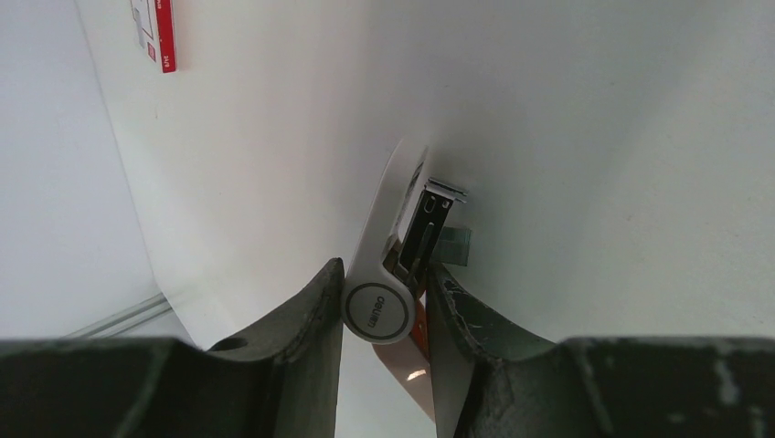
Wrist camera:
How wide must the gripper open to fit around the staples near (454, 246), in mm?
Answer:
11 millimeters
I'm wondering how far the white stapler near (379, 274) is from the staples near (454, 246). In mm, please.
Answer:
28 millimeters
